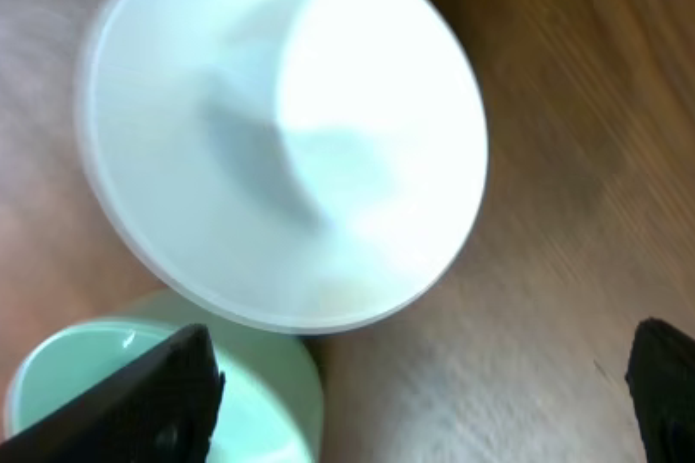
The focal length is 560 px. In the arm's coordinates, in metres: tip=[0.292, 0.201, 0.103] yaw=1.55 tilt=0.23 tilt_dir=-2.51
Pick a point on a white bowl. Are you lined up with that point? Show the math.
White bowl: at (282, 145)
Where the gripper would land: (459, 212)
Error right in the picture ≈ -0.071 m
Error up in the picture ≈ 0.005 m
Picture right, in the arm's axes = (cos(yaw), sin(yaw)) = (cos(1.55), sin(1.55)) = (0.021, 1.000)
Picture up, in the arm's axes = (-sin(yaw), cos(yaw)) = (-1.000, 0.021)
Move = error right · picture right + error up · picture up = -0.071 · (0.021, 1.000) + 0.005 · (-1.000, 0.021) = (-0.006, -0.071) m
Goal = tip + move = (0.292, 0.201) + (-0.006, -0.071) = (0.286, 0.130) m
Length of the move = √((-0.006)² + (-0.071)²) = 0.071 m
Lined up (within 0.02 m)? 0.071 ≥ 0.02, so no
